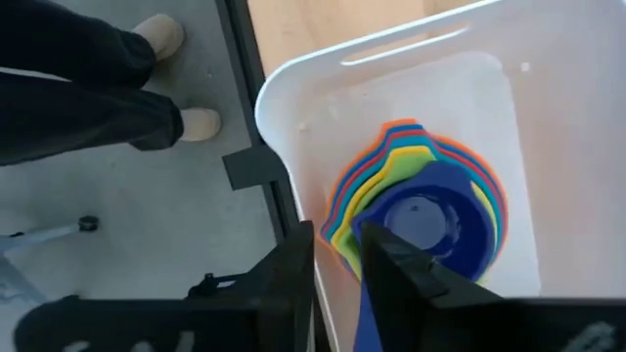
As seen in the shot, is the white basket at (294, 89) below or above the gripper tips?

Above.

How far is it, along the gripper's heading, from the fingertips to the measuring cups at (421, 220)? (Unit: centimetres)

2.5 cm.

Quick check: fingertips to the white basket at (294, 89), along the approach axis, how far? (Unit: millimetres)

61 mm.

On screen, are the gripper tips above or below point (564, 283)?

Above.

